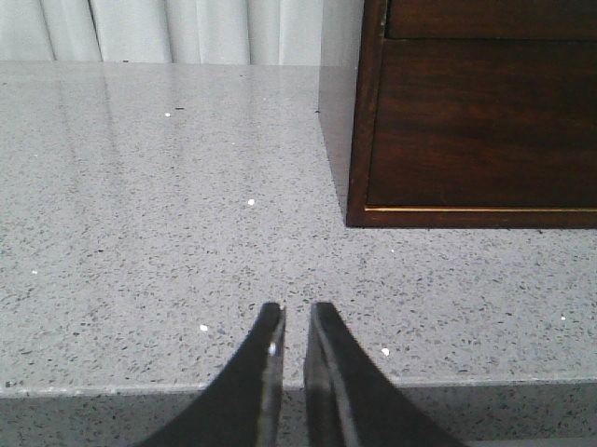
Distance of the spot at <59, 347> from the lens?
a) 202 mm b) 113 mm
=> a) 202 mm
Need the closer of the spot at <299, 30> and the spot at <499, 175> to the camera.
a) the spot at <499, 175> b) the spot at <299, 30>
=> a) the spot at <499, 175>
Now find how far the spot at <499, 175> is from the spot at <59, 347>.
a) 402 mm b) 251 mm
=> b) 251 mm
